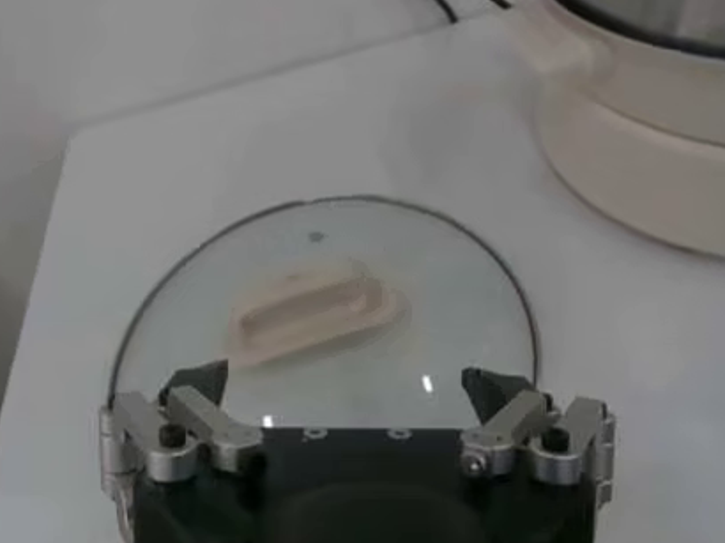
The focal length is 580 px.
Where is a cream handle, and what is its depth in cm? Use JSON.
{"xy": [312, 306], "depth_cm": 36.0}
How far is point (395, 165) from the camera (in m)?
0.506
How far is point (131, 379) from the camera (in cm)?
38.9
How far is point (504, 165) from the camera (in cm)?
48.2
